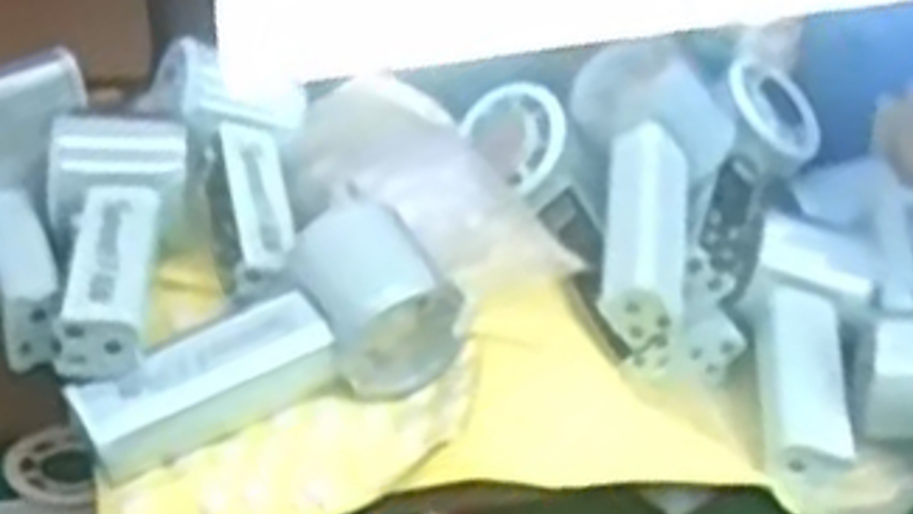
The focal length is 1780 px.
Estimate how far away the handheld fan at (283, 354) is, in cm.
69.1
